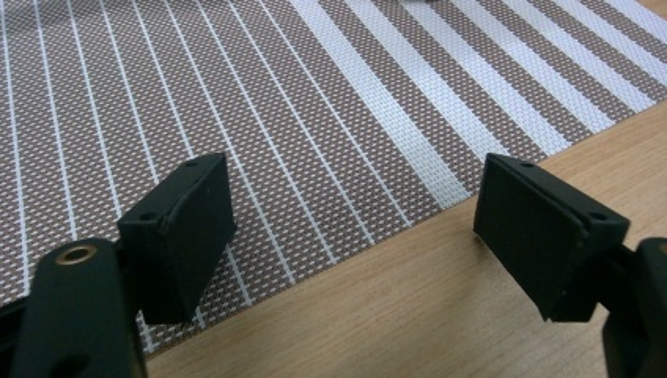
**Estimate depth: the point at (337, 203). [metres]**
0.109m.

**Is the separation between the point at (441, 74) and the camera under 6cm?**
No.

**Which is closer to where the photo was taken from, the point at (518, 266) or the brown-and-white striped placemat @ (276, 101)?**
The point at (518, 266).

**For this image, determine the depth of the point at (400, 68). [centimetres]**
13.9cm.

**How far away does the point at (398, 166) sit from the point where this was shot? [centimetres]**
11.6cm.

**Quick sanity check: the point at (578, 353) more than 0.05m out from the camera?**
Yes.

